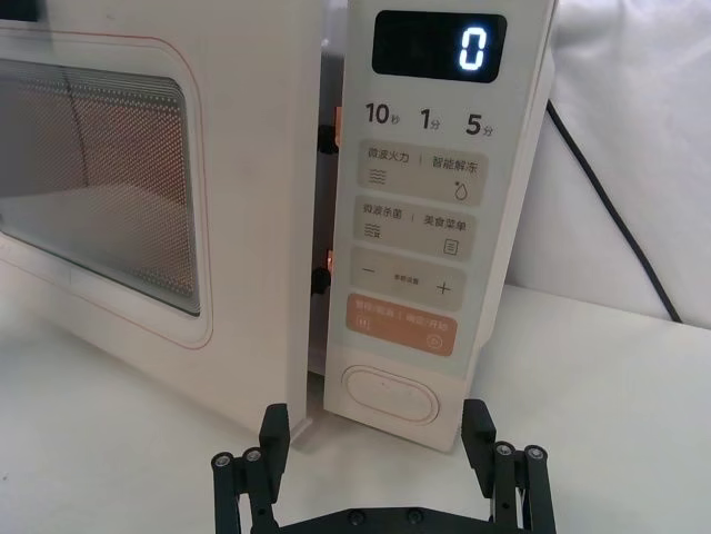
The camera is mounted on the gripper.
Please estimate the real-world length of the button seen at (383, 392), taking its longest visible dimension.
5.8 cm
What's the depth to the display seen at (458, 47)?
17.4 cm
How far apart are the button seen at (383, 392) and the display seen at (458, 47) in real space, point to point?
17.9 cm
